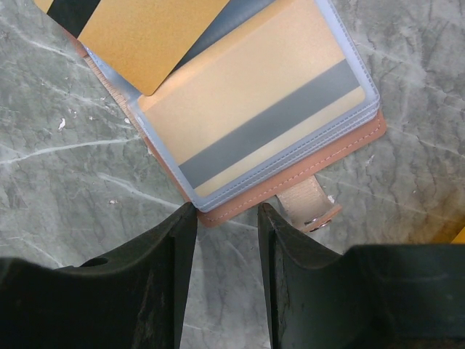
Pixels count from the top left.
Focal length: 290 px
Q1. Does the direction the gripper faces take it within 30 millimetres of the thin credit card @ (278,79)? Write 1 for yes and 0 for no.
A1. 0

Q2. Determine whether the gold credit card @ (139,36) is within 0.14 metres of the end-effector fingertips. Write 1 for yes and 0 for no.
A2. 1

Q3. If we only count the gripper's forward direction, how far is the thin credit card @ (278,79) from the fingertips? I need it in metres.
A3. Approximately 0.023 metres.

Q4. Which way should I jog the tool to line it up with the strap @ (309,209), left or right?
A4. I'm going with right.

